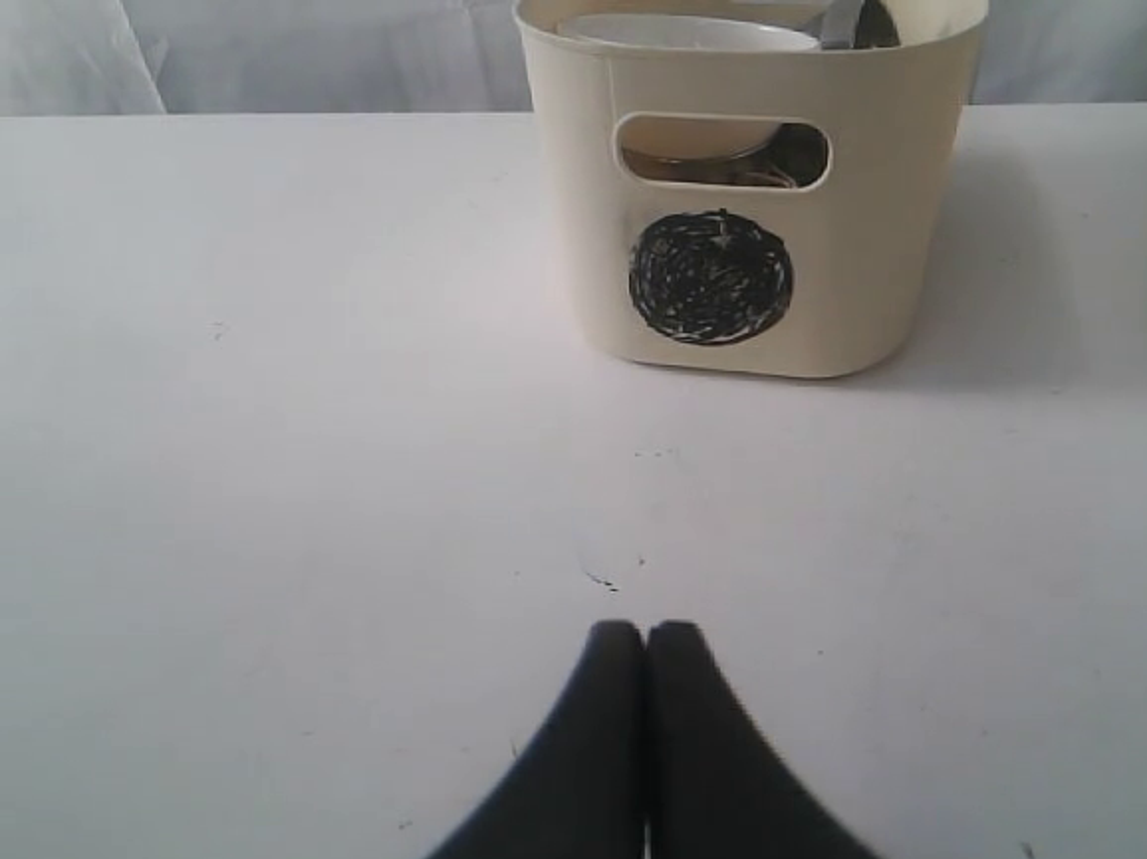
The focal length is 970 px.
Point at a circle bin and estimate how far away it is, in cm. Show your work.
Pixel: (786, 282)
Endpoints: (550, 188), (943, 188)
Size in pixels = 943 - 550 = 393 px
Real size ≈ 15.2 cm
Depth = focal length * real size / size in pixels = 970 * 15.2 / 393 = 37.5 cm
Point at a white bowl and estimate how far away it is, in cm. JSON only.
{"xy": [663, 137], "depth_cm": 37.2}
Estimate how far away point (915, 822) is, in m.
0.26
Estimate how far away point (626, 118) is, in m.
0.35
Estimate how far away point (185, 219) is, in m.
0.58
